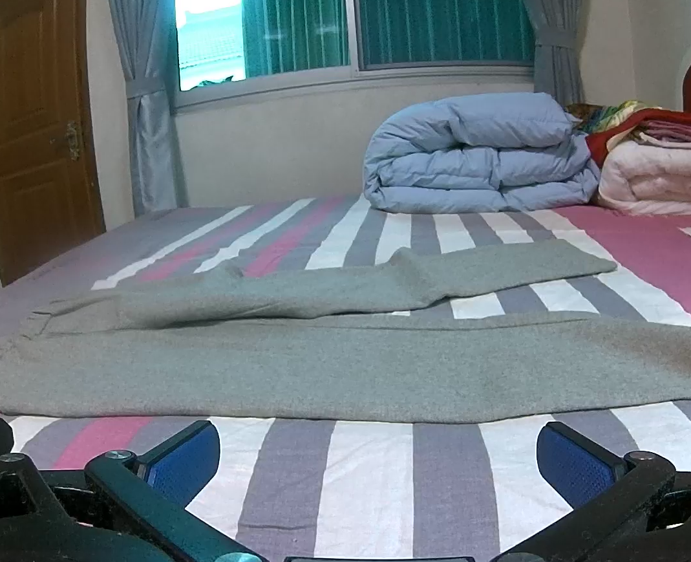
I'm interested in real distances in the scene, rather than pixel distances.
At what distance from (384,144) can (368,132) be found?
83.7 cm

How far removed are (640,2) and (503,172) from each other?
1280 mm

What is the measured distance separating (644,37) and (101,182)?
236.1cm

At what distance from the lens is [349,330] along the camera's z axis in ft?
1.597

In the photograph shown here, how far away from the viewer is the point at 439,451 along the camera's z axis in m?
0.290

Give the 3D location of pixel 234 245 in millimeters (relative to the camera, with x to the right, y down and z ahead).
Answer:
(-214, -70, 916)

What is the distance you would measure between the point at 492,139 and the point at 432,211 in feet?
0.693

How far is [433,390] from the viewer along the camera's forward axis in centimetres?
36.2

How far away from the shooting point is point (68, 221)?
192.6cm

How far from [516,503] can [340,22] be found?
194.3 cm

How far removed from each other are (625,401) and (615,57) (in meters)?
1.909

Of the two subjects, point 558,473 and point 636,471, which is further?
point 558,473

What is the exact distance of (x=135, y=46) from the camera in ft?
5.331

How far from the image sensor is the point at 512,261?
0.648 meters

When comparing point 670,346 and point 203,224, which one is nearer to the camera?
point 670,346

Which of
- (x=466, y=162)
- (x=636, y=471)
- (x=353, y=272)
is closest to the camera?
(x=636, y=471)

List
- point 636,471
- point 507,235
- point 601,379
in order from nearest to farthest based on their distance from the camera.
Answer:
point 636,471, point 601,379, point 507,235

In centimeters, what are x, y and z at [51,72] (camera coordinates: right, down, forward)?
(-133.6, -94.3, 172.7)

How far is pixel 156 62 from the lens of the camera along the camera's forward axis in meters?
1.676

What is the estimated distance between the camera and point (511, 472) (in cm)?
25.8

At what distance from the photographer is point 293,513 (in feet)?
0.828

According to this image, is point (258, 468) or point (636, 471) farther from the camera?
point (258, 468)

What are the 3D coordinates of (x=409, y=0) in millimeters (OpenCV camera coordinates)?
(238, -1151, 1726)
